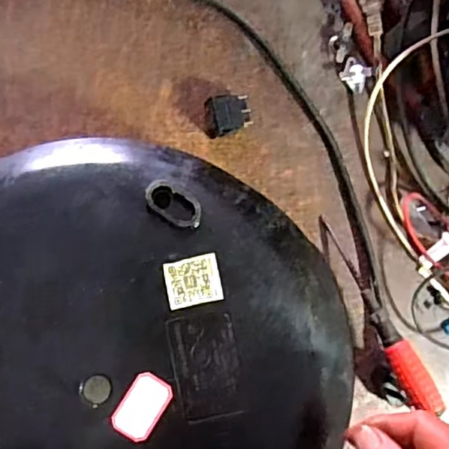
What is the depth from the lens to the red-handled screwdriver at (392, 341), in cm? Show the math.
Opposite edges: (322, 216), (432, 413)
Actual size parallel to the image plane ~ 17.6 cm
Size in the image = sqrt((432 - 322)**2 + (413 - 216)**2) = 226 px
Focal length ~ 580 px
Depth = focal length * actual size / size in the image = 580 * 17.6 / 226 = 45.2 cm
